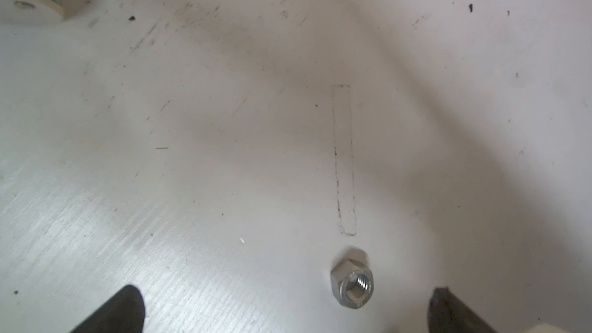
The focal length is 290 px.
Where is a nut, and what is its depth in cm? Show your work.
Location: (352, 278)
Endpoints: (336, 297), (368, 268)
Span in the image = sqrt((368 - 336)^2 + (297 - 268)^2) = 43 px
Actual span: about 2.6 cm
Distance from the camera = focal length * actual span / span in the image = 290 * 2.6 / 43 = 17.5 cm
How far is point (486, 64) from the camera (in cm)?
21.6
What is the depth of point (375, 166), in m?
0.19
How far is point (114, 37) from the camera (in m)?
0.14
